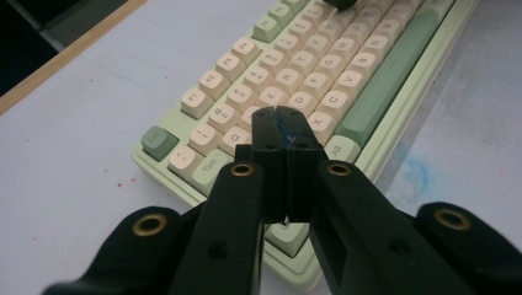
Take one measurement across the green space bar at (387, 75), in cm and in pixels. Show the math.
Actual span: about 1.7 cm
Endpoints: (378, 69), (400, 84)
Apparent span = sqrt((400 - 378)^2 + (84 - 69)^2) = 27 px
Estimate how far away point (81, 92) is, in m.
0.297
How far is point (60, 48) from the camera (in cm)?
133.4
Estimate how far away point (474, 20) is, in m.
0.208
